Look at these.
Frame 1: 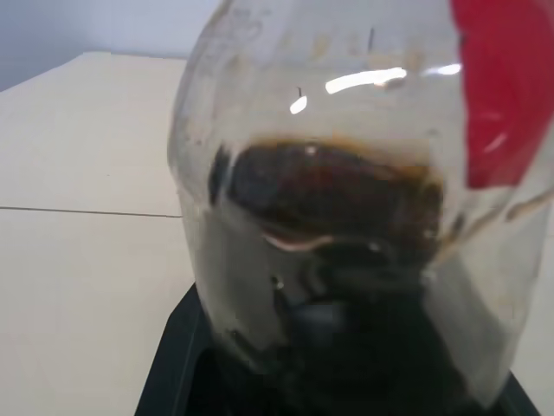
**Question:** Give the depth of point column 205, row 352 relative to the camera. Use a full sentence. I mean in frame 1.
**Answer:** The distance from the camera to point column 205, row 352 comes out to 6.4 cm.

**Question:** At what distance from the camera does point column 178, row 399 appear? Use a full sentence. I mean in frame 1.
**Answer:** The camera sees point column 178, row 399 at a depth of 5.5 cm.

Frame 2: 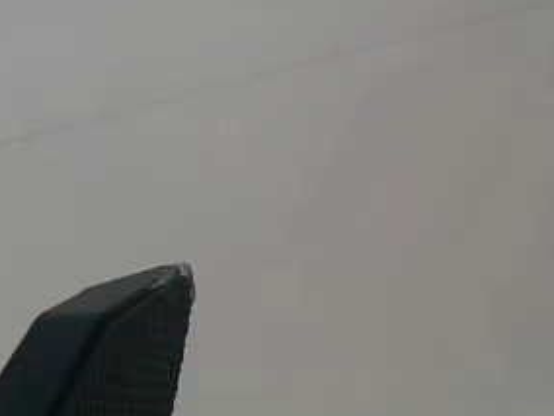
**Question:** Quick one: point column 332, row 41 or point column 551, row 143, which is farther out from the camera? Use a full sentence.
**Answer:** Of point column 551, row 143 and point column 332, row 41, the one with the larger depth is point column 332, row 41.

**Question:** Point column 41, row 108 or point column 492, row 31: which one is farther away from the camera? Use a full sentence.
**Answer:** Of point column 41, row 108 and point column 492, row 31, the one with the larger depth is point column 492, row 31.

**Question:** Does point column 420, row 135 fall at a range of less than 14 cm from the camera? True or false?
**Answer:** false

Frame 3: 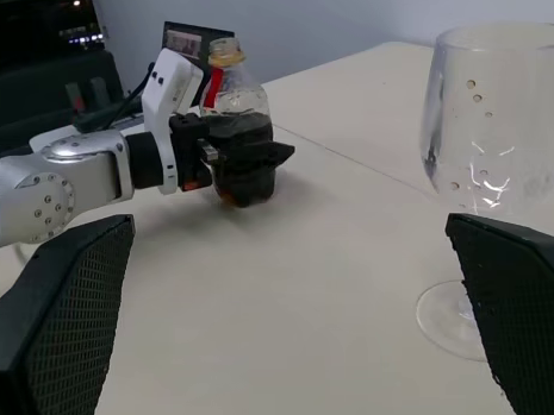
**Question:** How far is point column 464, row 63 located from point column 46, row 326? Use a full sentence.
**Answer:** The estimated distance from point column 46, row 326 to point column 464, row 63 is 19.2 cm.

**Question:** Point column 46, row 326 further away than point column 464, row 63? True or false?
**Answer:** false

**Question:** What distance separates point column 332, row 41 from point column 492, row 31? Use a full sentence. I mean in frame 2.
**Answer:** The actual distance between point column 332, row 41 and point column 492, row 31 is close to 9.4 cm.

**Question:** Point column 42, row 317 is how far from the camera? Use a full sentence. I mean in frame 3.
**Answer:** By my estimate, point column 42, row 317 is 6.0 cm from the camera.

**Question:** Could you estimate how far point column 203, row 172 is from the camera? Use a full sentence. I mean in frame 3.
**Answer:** By my estimate, point column 203, row 172 is 40.1 cm from the camera.

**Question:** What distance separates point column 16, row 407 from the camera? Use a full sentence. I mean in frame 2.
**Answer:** The range from the camera to point column 16, row 407 is 6.9 cm.

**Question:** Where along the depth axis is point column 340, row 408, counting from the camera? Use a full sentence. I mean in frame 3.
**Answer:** In camera coordinates, point column 340, row 408 has a depth of 26.3 cm.

